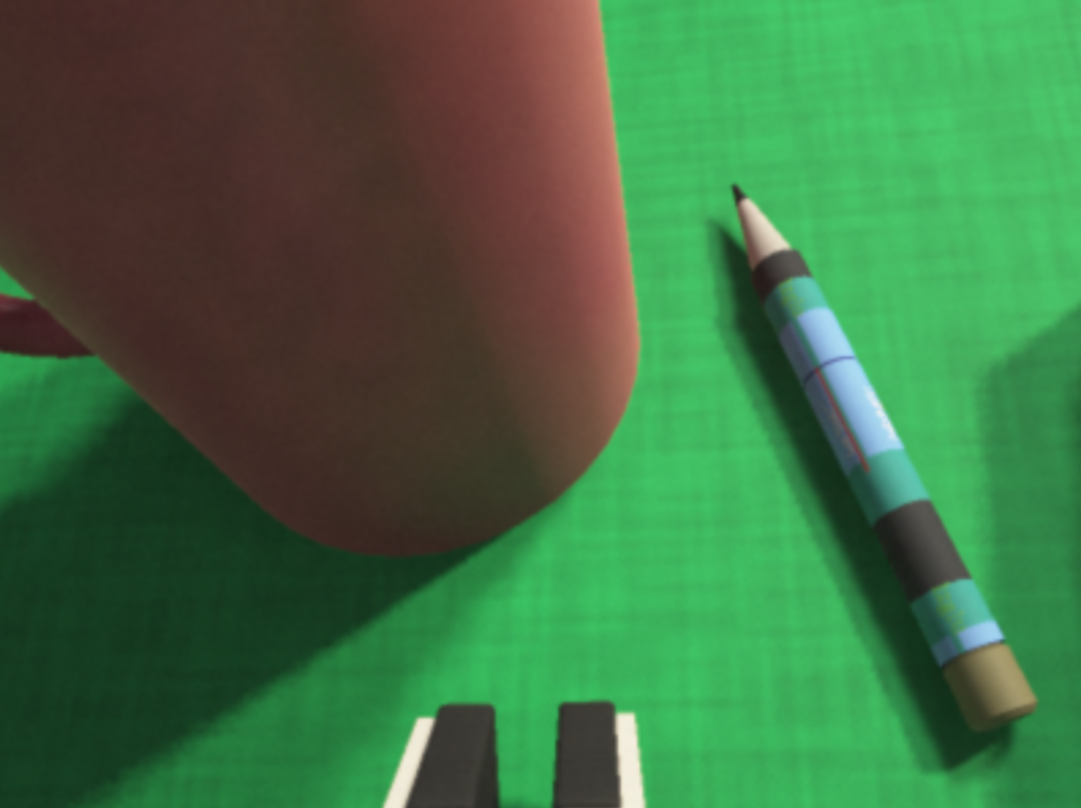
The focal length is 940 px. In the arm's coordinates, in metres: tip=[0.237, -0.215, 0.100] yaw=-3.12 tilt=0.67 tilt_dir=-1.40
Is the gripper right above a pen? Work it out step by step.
Pen: pixel (886, 482)
Going straight down, the gripper lands at: (541, 782)
Gap right in the image ~ 0.058 m
Gap up in the image ~ 0.044 m
Image right, in the arm's axes = (cos(yaw), sin(yaw)) = (cos(-3.12), sin(-3.12)) = (-1.000, -0.022)
Image up, in the arm's axes = (-sin(yaw), cos(yaw)) = (0.022, -1.000)
Move = gap right * image right + gap up * image up = 0.058 * (-1.000, -0.022) + 0.044 * (0.022, -1.000) = (-0.057, -0.045) m
Target = tip + move = (0.237, -0.215) + (-0.057, -0.045) = (0.180, -0.260) m
Length of the move = sqrt((-0.057)**2 + (-0.045)**2) = 0.073 m
Lined up (within 0.02 m)? 0.073 >= 0.02, so no
